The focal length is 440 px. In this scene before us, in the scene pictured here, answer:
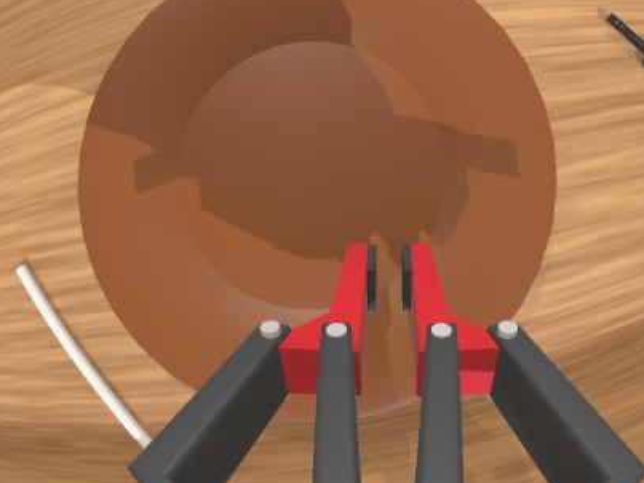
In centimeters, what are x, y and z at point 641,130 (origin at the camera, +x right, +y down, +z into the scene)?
(13.0, -4.4, 14.2)

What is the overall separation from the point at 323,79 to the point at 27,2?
161 mm

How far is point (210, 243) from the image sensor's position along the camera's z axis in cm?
15.2

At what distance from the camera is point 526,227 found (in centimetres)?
13.3

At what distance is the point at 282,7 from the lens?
14.2cm

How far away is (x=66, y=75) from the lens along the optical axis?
0.525ft

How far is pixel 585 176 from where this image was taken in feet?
0.474

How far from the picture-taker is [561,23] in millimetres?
143

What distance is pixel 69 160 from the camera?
160mm

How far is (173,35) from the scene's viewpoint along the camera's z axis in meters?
0.143

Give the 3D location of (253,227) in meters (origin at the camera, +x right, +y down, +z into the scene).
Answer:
(-0.024, -0.004, 0.150)
